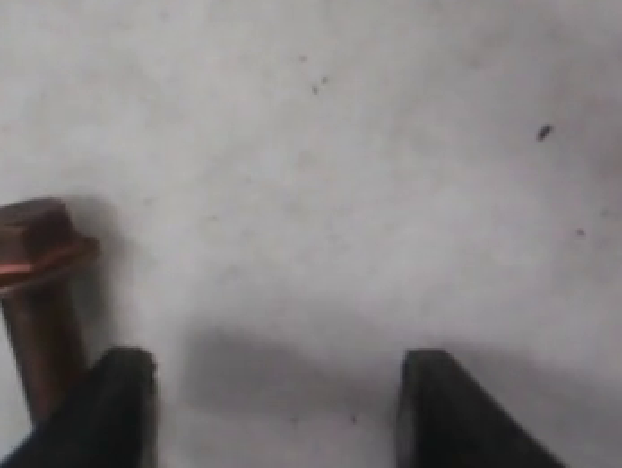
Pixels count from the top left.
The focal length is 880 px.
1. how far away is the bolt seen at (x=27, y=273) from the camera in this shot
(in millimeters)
117 millimeters
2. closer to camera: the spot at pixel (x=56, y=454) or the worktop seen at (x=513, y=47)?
the spot at pixel (x=56, y=454)
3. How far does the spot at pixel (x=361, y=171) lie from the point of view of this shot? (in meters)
0.13 meters
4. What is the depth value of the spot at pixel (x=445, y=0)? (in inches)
5 inches
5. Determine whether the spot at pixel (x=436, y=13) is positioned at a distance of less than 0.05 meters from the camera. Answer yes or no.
no
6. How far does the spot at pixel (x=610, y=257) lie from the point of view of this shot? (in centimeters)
12 centimeters
